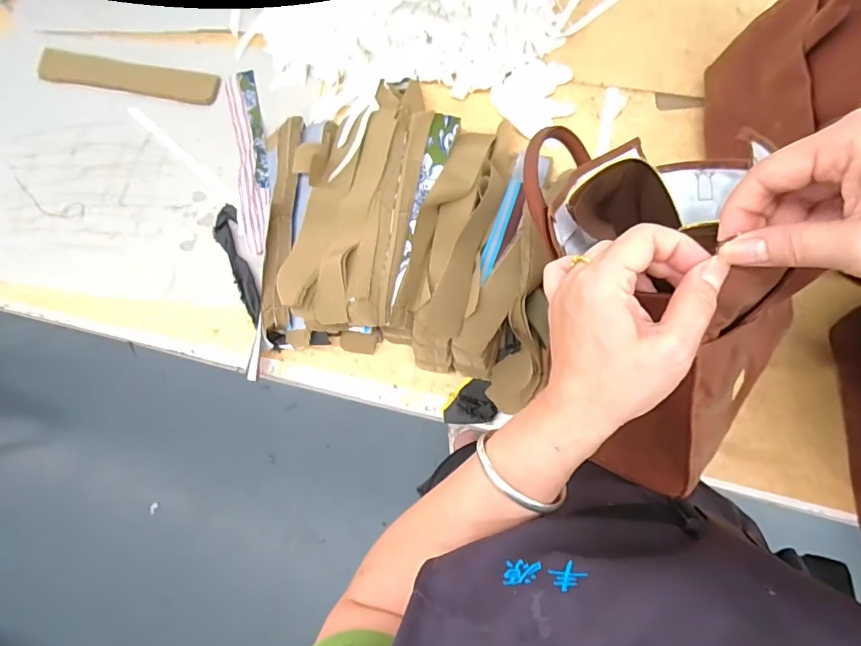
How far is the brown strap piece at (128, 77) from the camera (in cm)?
63.5
